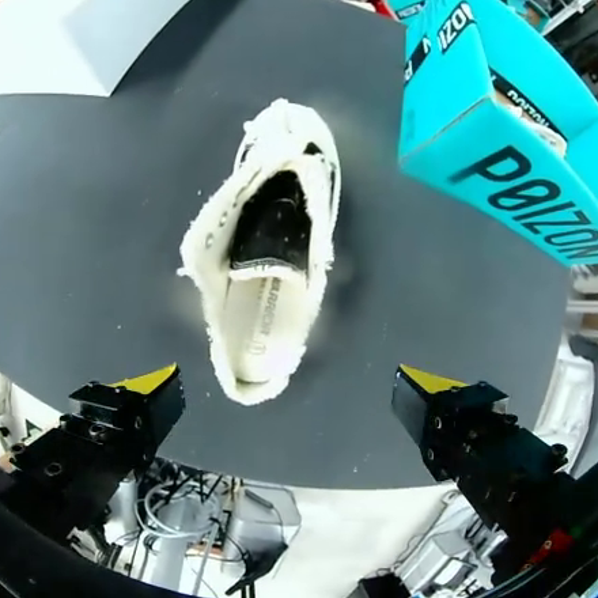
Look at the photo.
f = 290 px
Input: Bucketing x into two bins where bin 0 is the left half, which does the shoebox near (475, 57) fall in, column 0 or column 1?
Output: column 1
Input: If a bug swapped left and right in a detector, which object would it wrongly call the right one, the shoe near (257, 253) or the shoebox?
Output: the shoe
